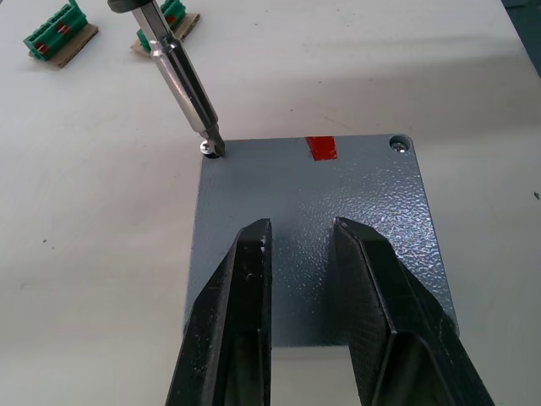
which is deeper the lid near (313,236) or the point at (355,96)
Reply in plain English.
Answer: Checking the lid near (313,236) against the point at (355,96), the farther from the camera turns out to be the point at (355,96).
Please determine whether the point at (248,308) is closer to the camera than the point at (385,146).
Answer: yes
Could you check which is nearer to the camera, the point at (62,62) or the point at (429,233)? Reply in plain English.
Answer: Comparing the point at (62,62) with the point at (429,233), the nearer to the camera is the point at (429,233).
